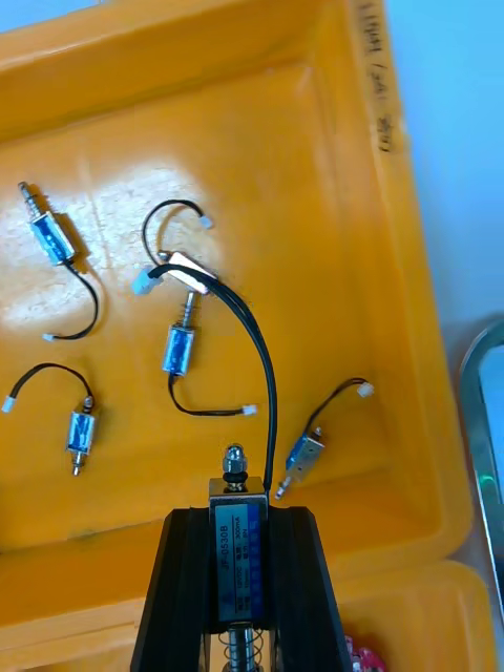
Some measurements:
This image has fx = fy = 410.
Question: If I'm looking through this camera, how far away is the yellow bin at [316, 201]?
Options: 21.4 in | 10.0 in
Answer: 10.0 in

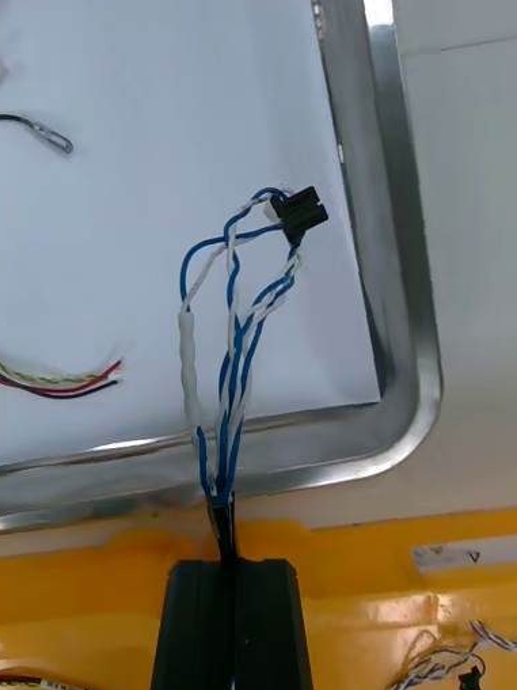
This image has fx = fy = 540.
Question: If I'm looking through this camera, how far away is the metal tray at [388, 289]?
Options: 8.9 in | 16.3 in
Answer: 8.9 in

